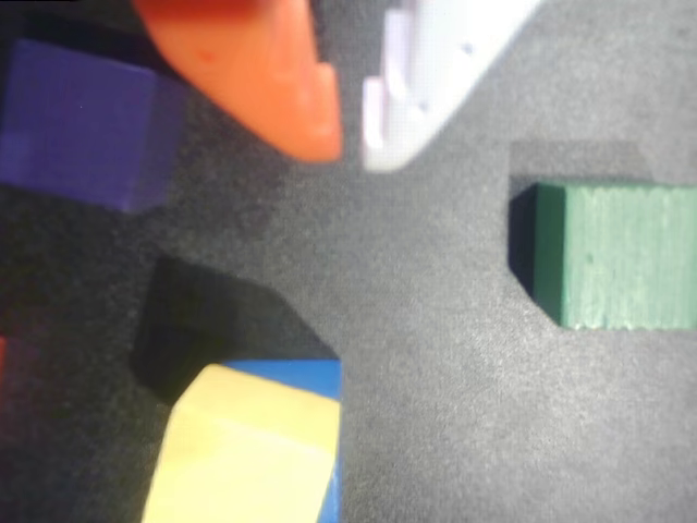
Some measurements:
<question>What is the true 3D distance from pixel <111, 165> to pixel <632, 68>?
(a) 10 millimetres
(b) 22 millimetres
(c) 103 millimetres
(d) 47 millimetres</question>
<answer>(c)</answer>
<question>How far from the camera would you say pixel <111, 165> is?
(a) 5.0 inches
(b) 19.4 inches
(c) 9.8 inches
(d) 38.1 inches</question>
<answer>(a)</answer>
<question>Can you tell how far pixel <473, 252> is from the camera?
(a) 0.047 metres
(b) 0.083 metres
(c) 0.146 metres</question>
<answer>(c)</answer>
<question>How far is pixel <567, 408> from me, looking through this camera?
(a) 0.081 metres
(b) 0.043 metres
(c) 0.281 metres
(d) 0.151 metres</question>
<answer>(d)</answer>
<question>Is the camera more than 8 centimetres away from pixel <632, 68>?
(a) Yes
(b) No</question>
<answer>(a)</answer>
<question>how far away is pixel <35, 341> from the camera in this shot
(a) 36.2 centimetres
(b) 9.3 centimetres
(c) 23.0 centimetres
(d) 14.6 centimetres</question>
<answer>(d)</answer>
